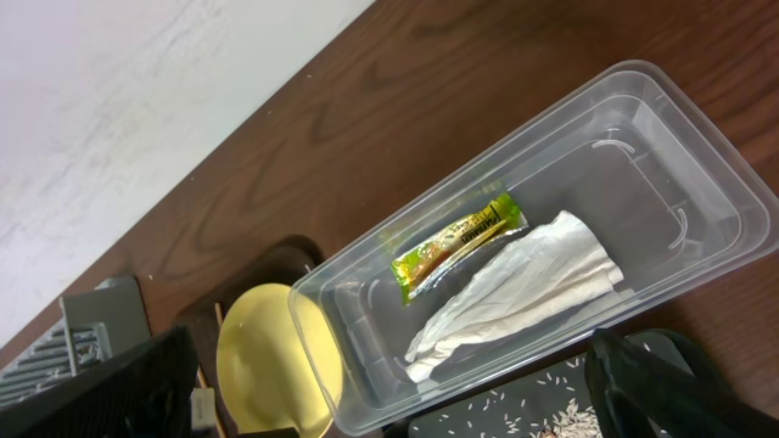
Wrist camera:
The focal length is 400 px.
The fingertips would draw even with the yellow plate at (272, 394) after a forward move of 10.5 inches.
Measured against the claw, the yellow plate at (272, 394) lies left.
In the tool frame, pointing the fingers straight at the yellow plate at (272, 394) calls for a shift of 5.4 inches to the left and 12.5 inches down.
